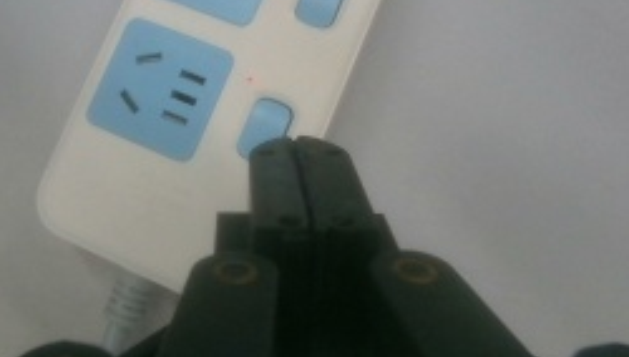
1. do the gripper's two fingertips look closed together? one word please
yes
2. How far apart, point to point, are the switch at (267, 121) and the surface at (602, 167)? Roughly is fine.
4 in
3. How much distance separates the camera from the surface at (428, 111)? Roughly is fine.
7 in
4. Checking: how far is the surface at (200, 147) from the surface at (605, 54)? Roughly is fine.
5 in
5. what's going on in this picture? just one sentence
a dark gripper is reaching over a white power strip with blue sockets and switches, lying on a pale grey surface.
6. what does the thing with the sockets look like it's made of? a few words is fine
hard plastic
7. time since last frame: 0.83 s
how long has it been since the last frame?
it's been 0.83 s since the last frame.
